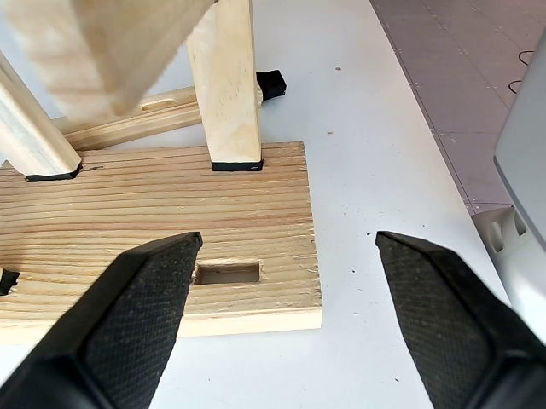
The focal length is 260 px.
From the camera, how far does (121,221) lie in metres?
0.174

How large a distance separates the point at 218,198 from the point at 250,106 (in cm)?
6.5

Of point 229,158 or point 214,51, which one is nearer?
point 214,51

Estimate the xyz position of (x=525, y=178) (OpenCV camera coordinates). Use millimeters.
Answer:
(135, -24, 141)

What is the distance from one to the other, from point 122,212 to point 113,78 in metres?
0.138

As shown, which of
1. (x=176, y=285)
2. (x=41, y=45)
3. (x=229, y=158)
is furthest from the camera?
(x=229, y=158)

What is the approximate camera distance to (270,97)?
0.288m

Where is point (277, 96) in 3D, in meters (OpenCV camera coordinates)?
(-0.004, -0.142, 0.294)

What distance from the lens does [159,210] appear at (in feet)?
0.586

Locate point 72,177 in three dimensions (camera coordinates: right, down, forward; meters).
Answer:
(-0.160, -0.034, 0.198)

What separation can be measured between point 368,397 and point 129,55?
0.173 m

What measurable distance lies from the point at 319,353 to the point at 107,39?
159mm

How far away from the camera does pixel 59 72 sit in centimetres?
6.0

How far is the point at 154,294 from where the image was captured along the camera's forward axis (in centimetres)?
6.7

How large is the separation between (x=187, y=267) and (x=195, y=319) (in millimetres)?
63

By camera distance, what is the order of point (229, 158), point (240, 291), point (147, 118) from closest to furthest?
1. point (240, 291)
2. point (229, 158)
3. point (147, 118)

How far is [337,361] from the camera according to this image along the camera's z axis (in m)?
0.145

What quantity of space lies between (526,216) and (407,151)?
0.405 feet

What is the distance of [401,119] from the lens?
0.275 metres

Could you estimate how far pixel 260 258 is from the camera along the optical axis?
0.510ft

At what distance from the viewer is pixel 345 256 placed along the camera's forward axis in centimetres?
18.3

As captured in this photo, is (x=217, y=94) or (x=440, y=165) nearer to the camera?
(x=217, y=94)
